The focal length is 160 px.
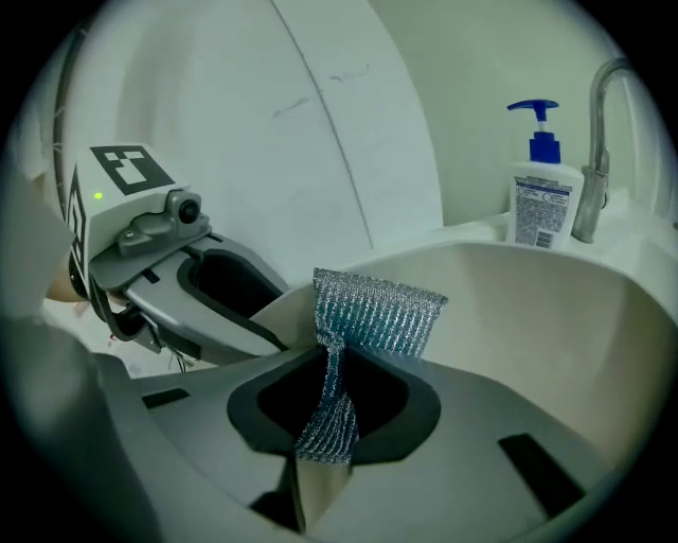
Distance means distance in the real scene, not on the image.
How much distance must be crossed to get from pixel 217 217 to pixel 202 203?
0.119ft

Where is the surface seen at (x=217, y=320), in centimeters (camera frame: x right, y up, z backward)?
(-6.2, -2.7, -6.9)

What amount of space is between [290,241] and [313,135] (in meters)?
0.133

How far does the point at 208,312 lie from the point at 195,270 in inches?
1.79

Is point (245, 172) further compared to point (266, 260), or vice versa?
point (266, 260)

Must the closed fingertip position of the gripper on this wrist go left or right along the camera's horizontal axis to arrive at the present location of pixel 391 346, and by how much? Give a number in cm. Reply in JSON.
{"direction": "right", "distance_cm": 4.5}

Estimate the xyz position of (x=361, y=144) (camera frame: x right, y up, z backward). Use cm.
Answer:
(2.3, 12.7, -13.9)

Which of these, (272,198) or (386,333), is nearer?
(386,333)

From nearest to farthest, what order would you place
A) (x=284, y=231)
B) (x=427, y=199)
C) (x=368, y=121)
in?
(x=368, y=121) < (x=427, y=199) < (x=284, y=231)

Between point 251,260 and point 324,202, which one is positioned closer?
point 251,260

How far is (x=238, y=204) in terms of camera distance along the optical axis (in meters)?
0.191

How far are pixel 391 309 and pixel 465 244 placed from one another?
0.126 m

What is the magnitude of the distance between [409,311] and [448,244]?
103mm

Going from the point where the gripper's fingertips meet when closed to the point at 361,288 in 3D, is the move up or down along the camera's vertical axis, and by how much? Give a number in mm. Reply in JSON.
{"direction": "up", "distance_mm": 39}

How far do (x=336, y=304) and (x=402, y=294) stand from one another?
47 millimetres

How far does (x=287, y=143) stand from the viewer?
14.6 centimetres

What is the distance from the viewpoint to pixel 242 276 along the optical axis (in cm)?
12.2

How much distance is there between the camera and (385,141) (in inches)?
5.30

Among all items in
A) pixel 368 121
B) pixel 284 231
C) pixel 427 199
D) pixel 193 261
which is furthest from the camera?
pixel 284 231

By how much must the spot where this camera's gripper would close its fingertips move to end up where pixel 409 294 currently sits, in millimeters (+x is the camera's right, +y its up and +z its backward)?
(58, 35, -2)

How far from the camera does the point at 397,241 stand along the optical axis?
0.191 meters

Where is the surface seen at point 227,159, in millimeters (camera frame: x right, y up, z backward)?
(-144, 141, -158)

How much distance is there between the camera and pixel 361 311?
0.357ft

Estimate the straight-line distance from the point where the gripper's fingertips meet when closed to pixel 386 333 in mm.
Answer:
41

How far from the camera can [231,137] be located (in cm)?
14.2

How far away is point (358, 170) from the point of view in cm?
15.4

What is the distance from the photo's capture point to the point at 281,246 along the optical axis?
221 millimetres
